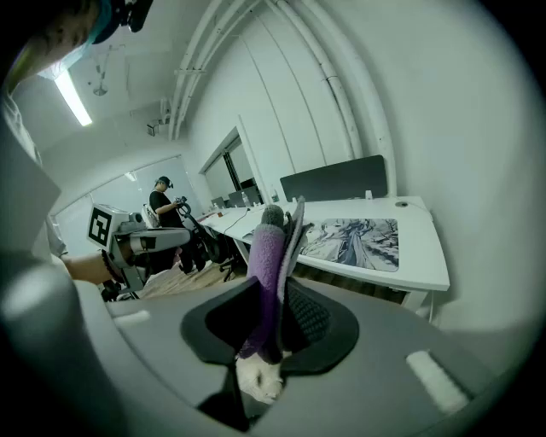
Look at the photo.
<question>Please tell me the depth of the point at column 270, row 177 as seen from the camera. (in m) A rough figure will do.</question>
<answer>1.38</answer>
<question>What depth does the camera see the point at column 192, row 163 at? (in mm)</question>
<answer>2821</answer>
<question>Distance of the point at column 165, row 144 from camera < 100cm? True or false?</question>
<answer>False</answer>
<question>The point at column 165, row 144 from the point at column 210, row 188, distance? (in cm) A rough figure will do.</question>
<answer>160</answer>
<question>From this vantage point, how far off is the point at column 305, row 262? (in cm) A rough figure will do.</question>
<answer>45</answer>
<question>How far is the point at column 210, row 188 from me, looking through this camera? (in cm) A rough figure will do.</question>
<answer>309</answer>
